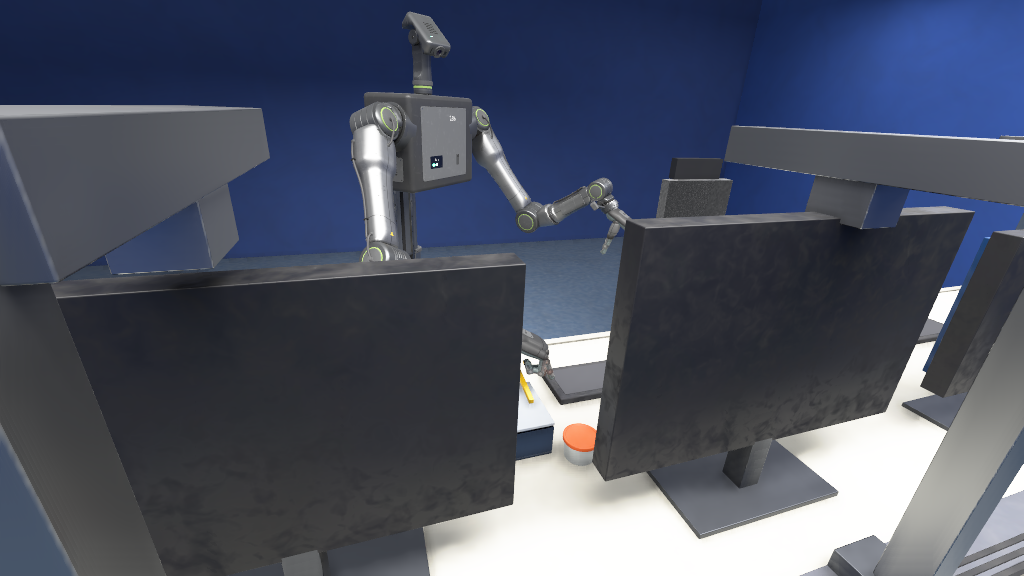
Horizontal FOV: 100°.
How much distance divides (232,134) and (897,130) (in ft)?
17.12

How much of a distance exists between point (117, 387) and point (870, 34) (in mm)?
5715

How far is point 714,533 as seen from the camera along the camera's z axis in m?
0.81

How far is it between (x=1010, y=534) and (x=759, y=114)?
17.842 ft

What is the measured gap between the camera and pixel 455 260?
551 millimetres

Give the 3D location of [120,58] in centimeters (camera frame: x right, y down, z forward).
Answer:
(-321.0, -188.2, 352.8)

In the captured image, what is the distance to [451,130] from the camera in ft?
4.83

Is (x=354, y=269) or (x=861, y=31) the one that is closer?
(x=354, y=269)

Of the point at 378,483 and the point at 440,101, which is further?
the point at 440,101

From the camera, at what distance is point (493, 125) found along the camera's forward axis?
4.65 metres

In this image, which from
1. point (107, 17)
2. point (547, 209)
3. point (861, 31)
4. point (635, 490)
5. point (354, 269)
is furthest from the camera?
point (861, 31)

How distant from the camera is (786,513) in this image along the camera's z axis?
869 millimetres

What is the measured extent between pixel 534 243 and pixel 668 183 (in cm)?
262.4

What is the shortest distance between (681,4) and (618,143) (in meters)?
1.59

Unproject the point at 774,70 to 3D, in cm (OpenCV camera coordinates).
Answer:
(301.8, -250.1, 494.8)

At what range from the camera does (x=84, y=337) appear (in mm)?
427

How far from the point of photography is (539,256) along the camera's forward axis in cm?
477.8

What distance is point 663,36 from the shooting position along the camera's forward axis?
4864 mm

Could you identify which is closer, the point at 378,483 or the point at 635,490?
the point at 378,483

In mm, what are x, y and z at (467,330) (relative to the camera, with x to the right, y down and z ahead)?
(-58, 55, 559)

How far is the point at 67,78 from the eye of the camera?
3475 mm

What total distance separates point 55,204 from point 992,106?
511.0 centimetres

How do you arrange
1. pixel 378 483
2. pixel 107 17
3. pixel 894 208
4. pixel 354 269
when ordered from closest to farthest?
pixel 354 269
pixel 378 483
pixel 894 208
pixel 107 17
